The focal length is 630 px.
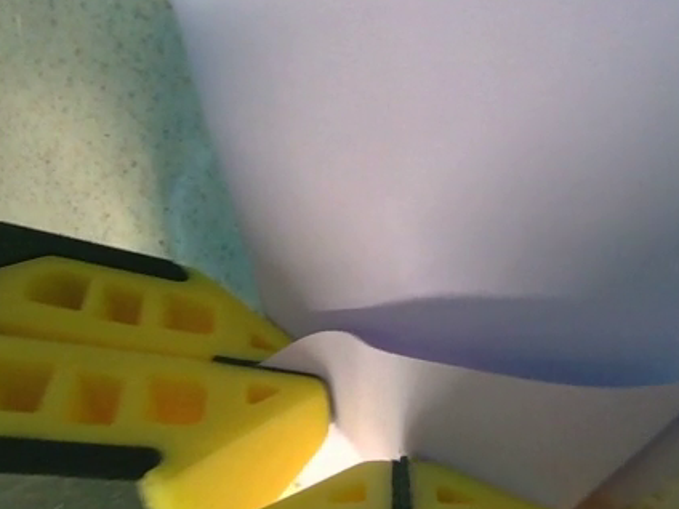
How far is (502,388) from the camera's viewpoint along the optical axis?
81mm

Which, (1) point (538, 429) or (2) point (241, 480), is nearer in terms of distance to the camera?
(1) point (538, 429)

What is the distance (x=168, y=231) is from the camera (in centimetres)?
18.1

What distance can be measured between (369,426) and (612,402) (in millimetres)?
47

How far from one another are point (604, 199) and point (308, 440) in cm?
7.2

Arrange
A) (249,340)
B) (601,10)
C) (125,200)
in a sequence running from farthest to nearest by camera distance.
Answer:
(125,200)
(249,340)
(601,10)

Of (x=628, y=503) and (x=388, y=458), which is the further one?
(x=388, y=458)

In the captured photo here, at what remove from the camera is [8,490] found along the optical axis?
0.280 feet

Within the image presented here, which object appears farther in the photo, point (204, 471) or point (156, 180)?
point (156, 180)

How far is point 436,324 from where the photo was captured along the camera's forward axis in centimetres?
9.4

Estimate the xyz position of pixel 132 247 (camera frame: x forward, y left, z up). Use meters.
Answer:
(0.211, 0.067, 0.002)

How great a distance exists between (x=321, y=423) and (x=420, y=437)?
0.03 meters

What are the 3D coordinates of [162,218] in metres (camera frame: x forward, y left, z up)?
(0.184, 0.050, 0.010)

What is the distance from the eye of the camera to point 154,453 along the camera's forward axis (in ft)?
0.30

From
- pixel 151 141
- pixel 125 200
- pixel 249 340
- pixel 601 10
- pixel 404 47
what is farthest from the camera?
pixel 125 200

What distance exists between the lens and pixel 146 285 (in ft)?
0.41

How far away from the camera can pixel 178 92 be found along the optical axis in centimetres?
15.7

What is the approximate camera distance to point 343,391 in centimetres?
11.1

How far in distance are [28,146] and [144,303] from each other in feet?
0.77

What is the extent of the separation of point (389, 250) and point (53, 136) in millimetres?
217

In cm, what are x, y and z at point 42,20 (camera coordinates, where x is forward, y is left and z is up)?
(24.8, 11.2, 8.9)

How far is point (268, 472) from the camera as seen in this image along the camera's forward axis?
10.8cm

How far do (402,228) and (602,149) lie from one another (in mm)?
37
